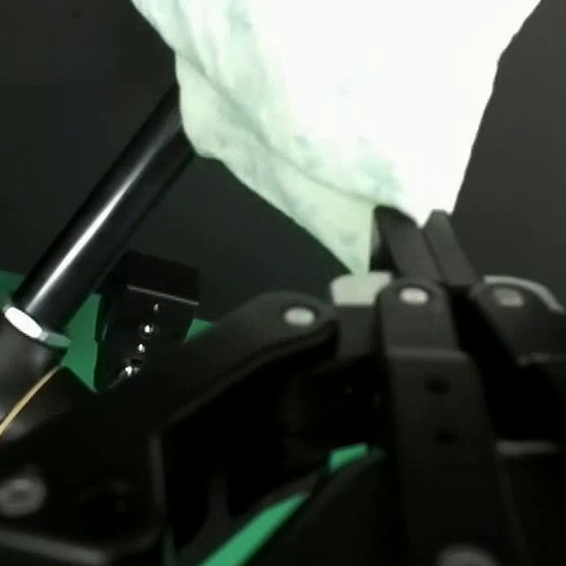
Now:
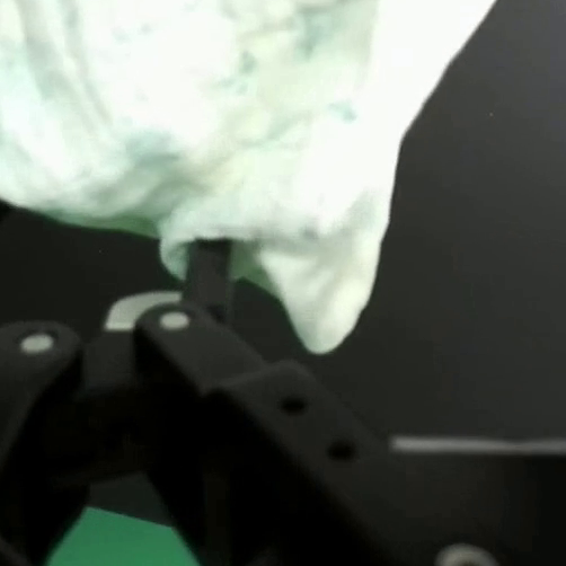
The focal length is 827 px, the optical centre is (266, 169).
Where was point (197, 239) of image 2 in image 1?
moved
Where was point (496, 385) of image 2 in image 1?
out of view
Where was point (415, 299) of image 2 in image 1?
[505, 168]
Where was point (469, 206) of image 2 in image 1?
[549, 90]
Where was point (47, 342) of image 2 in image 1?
on the gripper
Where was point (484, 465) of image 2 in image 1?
on the gripper
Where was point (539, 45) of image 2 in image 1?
out of view
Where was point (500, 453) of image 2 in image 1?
on the gripper
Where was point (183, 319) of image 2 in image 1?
on the gripper
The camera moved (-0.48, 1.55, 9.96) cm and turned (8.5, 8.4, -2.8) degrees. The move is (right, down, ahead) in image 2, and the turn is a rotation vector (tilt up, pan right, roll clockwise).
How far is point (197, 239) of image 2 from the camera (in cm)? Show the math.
Same point in image 1: it moved, so can't triangulate
Depth by eye ≈ 14.9 cm
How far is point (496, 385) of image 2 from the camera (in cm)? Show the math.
Same point in image 1: out of view, so can't triangulate
Depth by eye ≈ 42.9 cm
